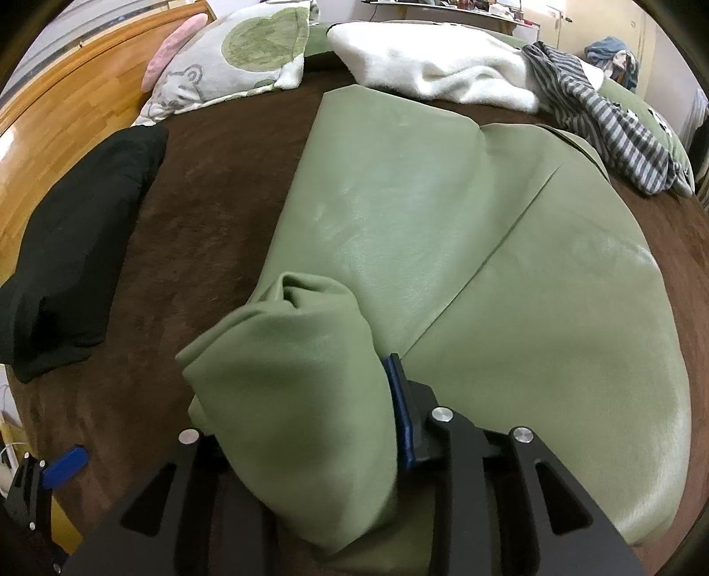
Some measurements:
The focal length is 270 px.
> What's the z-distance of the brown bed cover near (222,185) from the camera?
About 280 millimetres.
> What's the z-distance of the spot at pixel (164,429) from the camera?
About 138 millimetres.
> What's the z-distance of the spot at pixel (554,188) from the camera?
About 166 millimetres.
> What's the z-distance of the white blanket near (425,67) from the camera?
About 333 millimetres.
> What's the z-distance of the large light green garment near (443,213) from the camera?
About 152 millimetres.
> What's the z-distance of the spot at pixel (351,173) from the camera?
About 145 millimetres.
